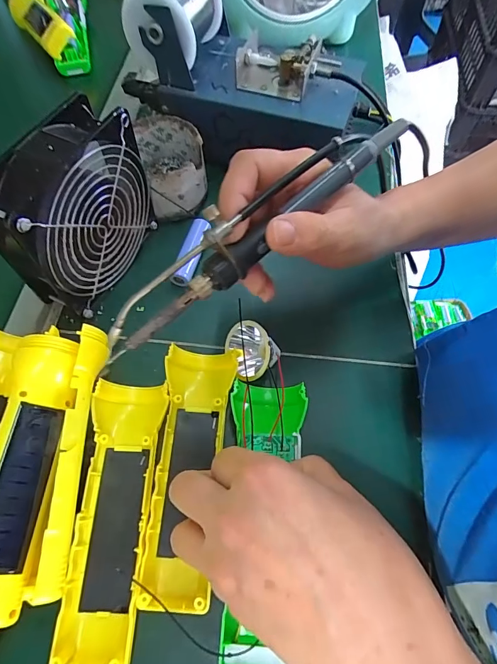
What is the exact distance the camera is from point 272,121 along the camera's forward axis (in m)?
0.339

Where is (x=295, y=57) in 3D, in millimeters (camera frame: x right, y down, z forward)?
(42, -247, 338)

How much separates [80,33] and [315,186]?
1.588 feet

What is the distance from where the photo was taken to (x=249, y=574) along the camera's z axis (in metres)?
0.155

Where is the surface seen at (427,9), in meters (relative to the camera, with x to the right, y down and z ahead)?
(0.883, -1.588, 1.850)

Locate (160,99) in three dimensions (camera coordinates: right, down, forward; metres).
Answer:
(-0.083, -0.219, 0.354)

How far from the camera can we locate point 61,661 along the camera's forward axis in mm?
200

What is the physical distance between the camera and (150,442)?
0.249m

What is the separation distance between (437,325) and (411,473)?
2.848 feet

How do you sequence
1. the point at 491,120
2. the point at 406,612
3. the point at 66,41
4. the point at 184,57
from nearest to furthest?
the point at 406,612 < the point at 184,57 < the point at 66,41 < the point at 491,120

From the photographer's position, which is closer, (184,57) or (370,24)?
(184,57)

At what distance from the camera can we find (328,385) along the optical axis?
0.960 feet

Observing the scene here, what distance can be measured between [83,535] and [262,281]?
0.192 metres

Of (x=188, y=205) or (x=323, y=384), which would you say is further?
(x=188, y=205)

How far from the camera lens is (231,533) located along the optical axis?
16.1cm

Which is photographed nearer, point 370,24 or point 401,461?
point 401,461

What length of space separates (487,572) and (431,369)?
114mm

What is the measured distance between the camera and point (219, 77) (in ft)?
1.169

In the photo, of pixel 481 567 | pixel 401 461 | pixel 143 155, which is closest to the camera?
pixel 481 567

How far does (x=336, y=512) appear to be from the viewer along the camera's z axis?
0.159 metres

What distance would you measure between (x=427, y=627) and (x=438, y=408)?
0.119m

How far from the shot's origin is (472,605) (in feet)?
0.527

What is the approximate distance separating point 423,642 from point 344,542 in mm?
38
